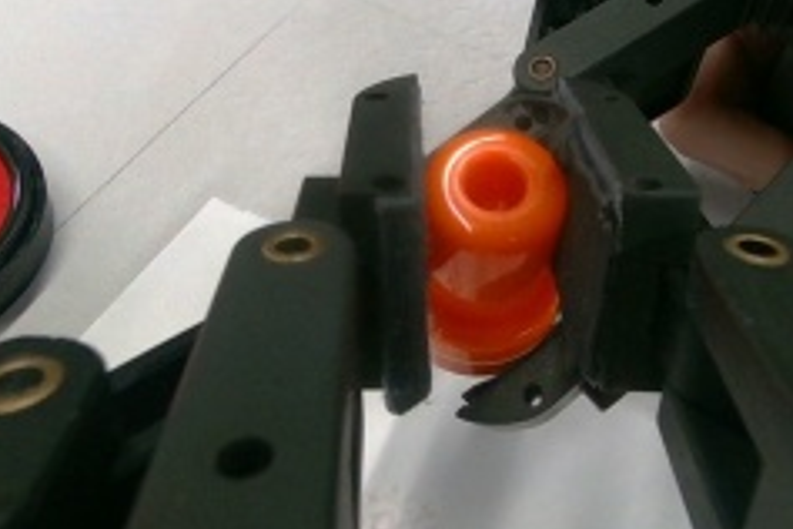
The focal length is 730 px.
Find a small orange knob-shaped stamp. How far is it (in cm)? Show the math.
Position in the image: (496, 189)
Opposite edges: (495, 132), (495, 369)
Size in pixels = 369 − 132 = 237 px
Physical size ≈ 3.4 cm
Depth = focal length × physical size / size in pixels = 730 × 3.4 / 237 = 10.5 cm
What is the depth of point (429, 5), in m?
0.27
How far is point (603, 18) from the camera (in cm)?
13.0
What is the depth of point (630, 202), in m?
0.08
